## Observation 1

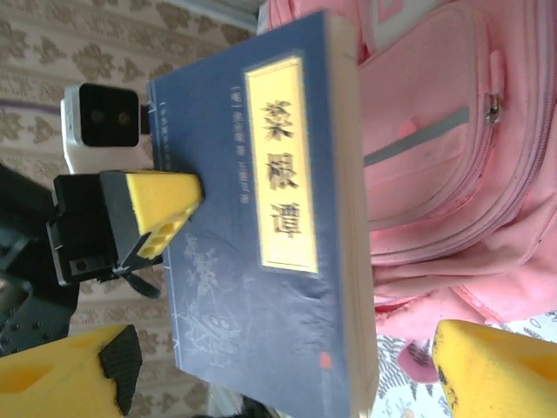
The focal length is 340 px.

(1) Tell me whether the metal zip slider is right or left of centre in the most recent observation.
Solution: right
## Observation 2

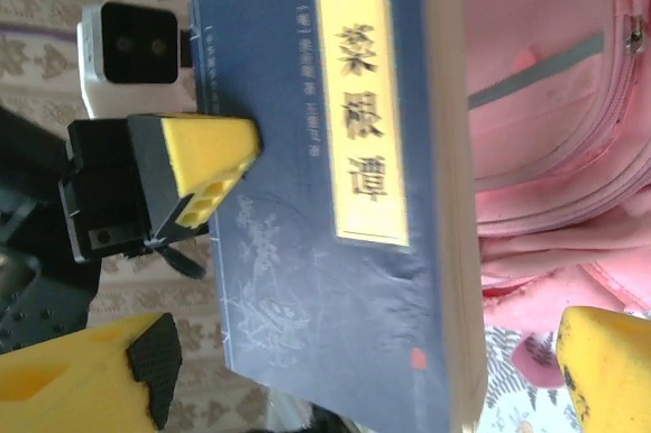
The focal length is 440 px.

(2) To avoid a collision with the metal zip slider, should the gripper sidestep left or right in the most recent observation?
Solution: left
